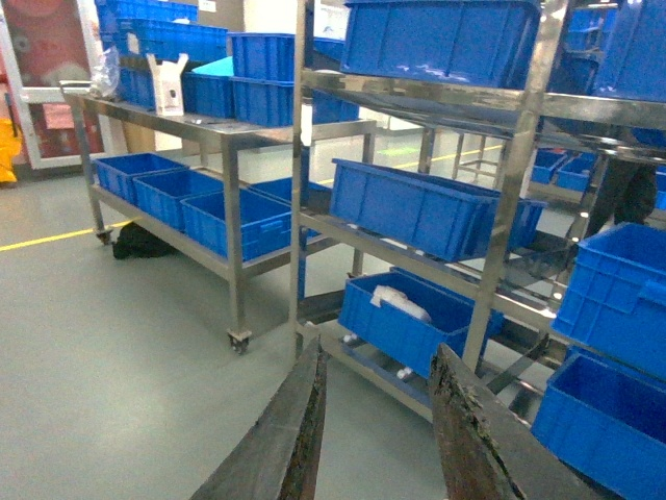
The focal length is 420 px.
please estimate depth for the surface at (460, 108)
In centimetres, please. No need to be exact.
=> Close to 91 centimetres.
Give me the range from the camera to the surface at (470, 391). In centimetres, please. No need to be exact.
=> About 8 centimetres.
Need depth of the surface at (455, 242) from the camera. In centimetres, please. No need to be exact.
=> 100 centimetres.
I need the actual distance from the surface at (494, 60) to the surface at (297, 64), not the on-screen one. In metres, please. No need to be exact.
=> About 0.55 metres.
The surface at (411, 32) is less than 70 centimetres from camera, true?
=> No
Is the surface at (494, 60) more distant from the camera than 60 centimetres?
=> Yes
